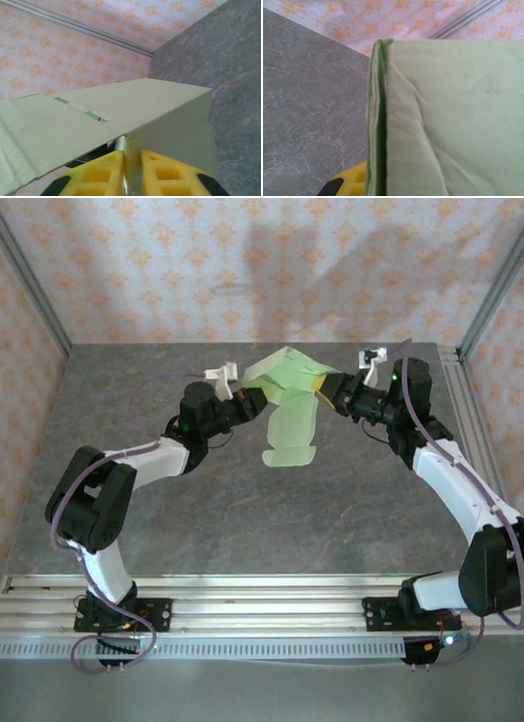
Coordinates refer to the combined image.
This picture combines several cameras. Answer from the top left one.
From the end effector fingertips to the box at (134,102) it is 0.047 m.
